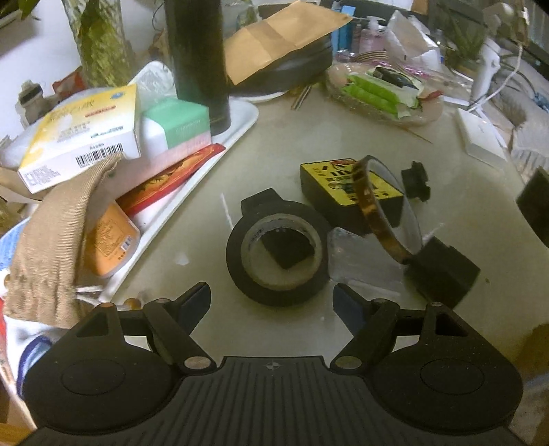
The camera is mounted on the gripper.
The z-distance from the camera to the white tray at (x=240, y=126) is 288 mm.
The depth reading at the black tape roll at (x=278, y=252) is 184 mm.
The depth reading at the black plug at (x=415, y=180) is 208 mm.
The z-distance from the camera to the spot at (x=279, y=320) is 162 mm.
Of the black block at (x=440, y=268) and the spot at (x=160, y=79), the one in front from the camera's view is the black block at (x=440, y=268).
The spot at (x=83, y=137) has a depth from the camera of 146 mm.
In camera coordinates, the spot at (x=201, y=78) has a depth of 241 mm.
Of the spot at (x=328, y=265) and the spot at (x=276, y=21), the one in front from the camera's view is the spot at (x=328, y=265).
